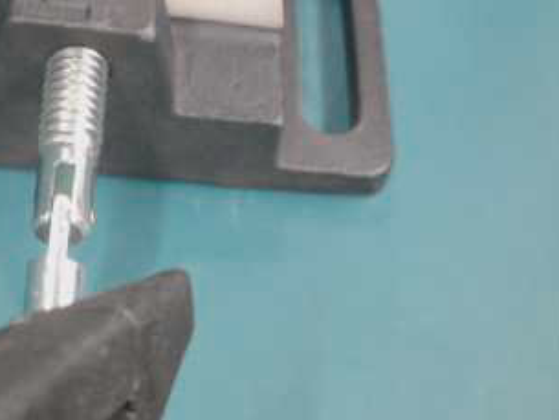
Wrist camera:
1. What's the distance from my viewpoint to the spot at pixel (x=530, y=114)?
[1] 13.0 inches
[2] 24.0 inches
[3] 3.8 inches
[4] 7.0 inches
1
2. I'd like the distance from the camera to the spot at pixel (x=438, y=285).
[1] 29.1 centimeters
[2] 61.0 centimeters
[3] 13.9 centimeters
1
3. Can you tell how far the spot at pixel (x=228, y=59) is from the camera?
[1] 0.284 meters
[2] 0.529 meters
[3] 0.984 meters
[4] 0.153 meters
1
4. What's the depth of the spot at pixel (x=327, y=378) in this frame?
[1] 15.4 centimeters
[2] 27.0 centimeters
2
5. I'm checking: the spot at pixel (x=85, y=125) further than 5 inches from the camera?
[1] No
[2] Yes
2
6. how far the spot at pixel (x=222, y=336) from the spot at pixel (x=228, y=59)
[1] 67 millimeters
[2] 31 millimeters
1
